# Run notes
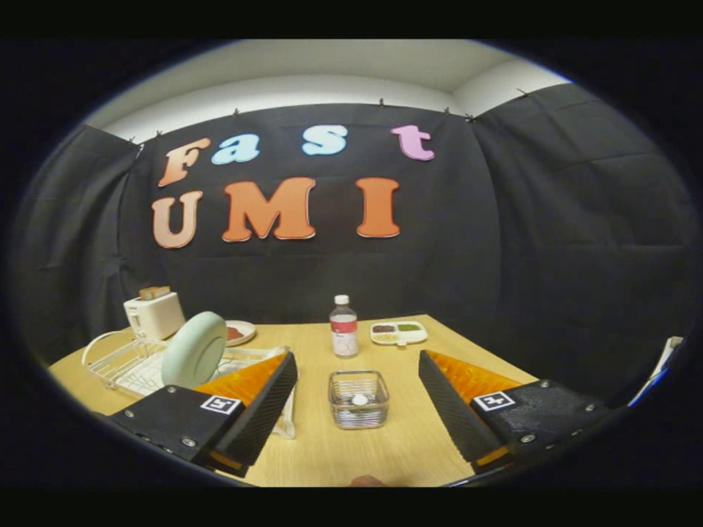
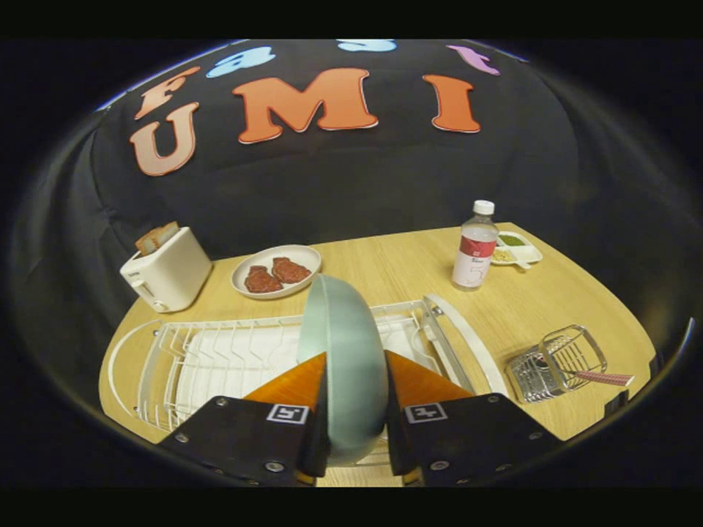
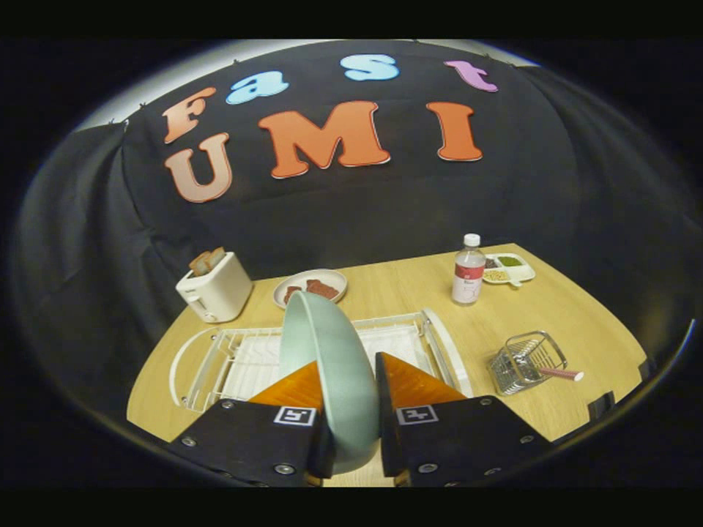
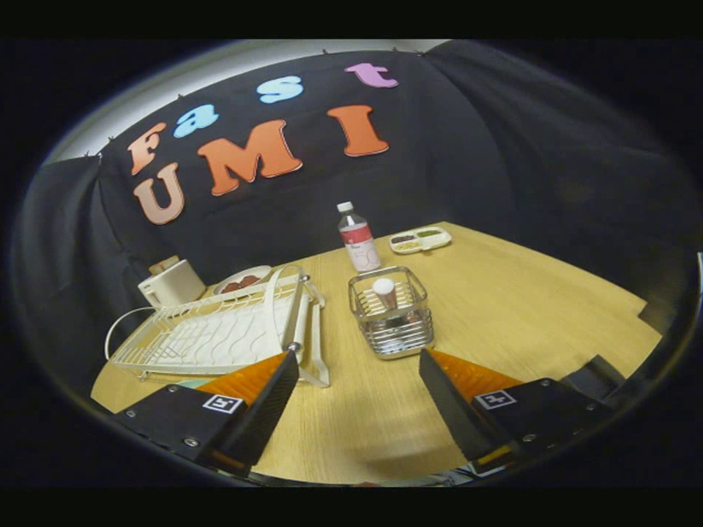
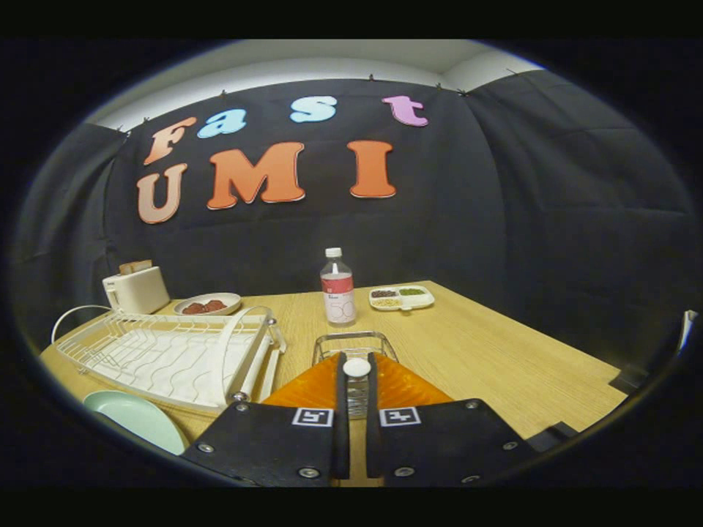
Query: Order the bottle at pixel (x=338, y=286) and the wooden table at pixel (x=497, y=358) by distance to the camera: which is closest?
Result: wooden table
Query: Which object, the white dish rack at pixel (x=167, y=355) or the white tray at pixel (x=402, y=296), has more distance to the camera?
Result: white tray
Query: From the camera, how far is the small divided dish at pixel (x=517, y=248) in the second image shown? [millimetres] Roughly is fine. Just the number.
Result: 441
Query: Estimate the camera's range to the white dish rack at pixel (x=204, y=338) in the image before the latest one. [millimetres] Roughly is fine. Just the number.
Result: 387
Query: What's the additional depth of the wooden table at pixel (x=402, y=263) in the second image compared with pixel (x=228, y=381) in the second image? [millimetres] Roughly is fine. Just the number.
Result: 224
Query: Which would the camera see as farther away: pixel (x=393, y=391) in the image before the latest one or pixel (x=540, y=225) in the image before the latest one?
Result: pixel (x=540, y=225) in the image before the latest one
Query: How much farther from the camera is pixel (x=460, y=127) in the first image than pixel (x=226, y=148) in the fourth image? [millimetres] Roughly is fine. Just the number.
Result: 185
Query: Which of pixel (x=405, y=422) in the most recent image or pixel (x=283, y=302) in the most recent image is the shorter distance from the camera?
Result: pixel (x=405, y=422) in the most recent image
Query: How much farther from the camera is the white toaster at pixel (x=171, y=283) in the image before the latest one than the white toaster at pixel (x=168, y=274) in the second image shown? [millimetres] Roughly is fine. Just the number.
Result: 189
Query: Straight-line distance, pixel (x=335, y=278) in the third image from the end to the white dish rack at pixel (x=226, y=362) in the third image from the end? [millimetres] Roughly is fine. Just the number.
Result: 373
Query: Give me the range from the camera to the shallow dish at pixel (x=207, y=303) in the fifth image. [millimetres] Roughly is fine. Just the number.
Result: 598
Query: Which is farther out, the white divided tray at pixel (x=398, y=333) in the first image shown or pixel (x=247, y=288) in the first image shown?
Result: pixel (x=247, y=288) in the first image shown
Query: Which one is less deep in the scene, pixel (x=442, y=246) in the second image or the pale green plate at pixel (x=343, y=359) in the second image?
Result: pale green plate at pixel (x=343, y=359) in the second image
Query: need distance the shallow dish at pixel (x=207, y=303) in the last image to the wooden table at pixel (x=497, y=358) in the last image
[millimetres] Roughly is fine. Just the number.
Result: 704
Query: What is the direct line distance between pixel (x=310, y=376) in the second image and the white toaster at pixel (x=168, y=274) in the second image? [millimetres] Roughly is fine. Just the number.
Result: 434
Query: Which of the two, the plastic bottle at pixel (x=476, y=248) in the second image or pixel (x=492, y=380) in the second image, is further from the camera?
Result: plastic bottle at pixel (x=476, y=248) in the second image
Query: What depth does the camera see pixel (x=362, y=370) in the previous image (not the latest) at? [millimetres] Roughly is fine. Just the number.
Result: 244
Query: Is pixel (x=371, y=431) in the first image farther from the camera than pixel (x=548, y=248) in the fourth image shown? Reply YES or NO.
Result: NO.
